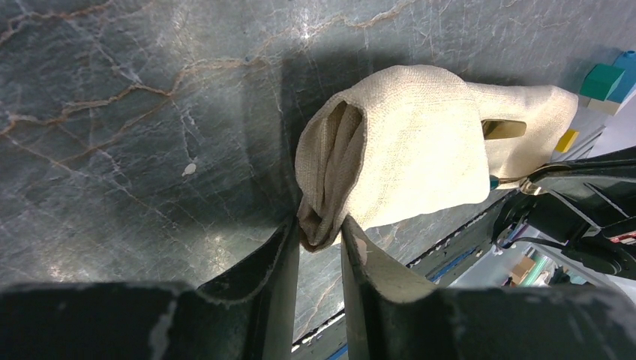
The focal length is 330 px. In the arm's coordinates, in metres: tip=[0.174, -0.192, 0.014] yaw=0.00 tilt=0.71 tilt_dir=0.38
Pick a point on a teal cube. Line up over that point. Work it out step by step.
Teal cube: pixel (604, 78)
Where the gripper would land: (319, 221)
Error right in the picture ≈ 0.381 m
Error up in the picture ≈ -0.014 m, ignoring height (the point only appears above the landing spot because of the viewpoint)
Picture right, in the arm's axes = (cos(yaw), sin(yaw)) = (cos(0.00), sin(0.00)) = (1.000, 0.000)
Picture up, in the arm's axes = (-sin(yaw), cos(yaw)) = (0.000, 1.000)
Move = error right · picture right + error up · picture up = 0.381 · (1.000, 0.000) + (-0.014) · (0.000, 1.000) = (0.381, -0.014) m
Goal = tip + move = (0.174, -0.192) + (0.381, -0.014) = (0.555, -0.206) m
Distance to move = √(0.381² + (-0.014)²) = 0.381 m
Already lined up (within 0.02 m)? 0.381 ≥ 0.02, so no
